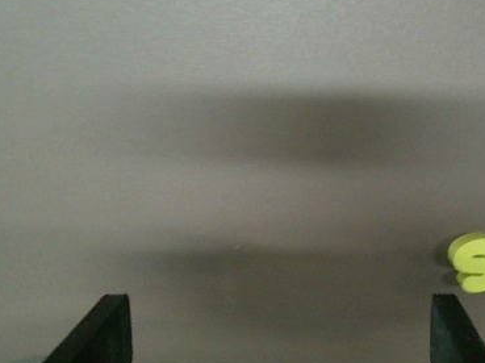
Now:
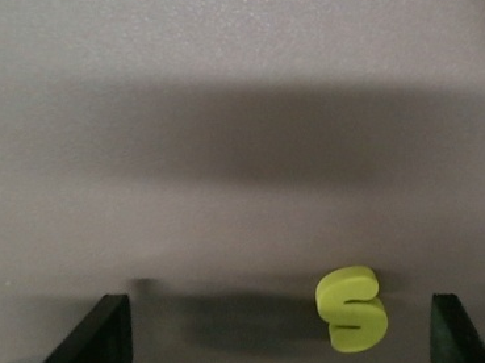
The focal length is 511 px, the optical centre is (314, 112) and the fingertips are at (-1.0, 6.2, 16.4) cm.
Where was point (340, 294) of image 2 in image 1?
[470, 250]
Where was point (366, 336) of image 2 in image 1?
out of view
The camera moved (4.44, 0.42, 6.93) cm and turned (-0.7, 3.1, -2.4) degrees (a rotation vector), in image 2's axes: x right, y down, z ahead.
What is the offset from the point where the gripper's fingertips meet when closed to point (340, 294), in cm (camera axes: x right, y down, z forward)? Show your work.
Same point in image 1: (470, 250)
Lens distortion: small
Without the rotation = (470, 250) rotated by (0.7, -3.1, 2.4) degrees = (434, 247)
Parallax in x = 434 - 340 = 94 px
Pixels from centre = 434 - 314 = 120 px
Depth = (focal length * move right - pixels from centre * move ahead) / parallax = (511 * 4.44 - 120 * 6.93) / 94 = (2268.84 - 831.6) / 94 = 1437.24 / 94 = 15.3 cm
Right of the camera = (x - centre x) * depth / focal length = (340 - 314) * 15.3 / 511 = 0.8 cm
Down from the camera = (y - centre y) * depth / focal length = (294 - 112) * 15.3 / 511 = 5.4 cm
From the fingertips = (right, down, depth) - fingertips = (0.8, 5.4, 15.3) - (-1.0, 6.2, 16.4) = (1.8, -0.8, -1.1) cm
Between the fingers? yes
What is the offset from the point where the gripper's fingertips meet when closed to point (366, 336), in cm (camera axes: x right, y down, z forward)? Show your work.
Same point in image 1: out of view, so can't triangulate
Estimated depth ~ 15.6 cm
Right of the camera = (x - centre x) * depth / focal length = (366 - 314) * 15.6 / 511 = 1.6 cm
Down from the camera = (y - centre y) * depth / focal length = (336 - 112) * 15.6 / 511 = 6.8 cm
From the fingertips = (right, down, depth) - fingertips = (1.6, 6.8, 15.6) - (-1.0, 6.2, 16.4) = (2.6, 0.6, -0.8) cm
Between the fingers? maybe
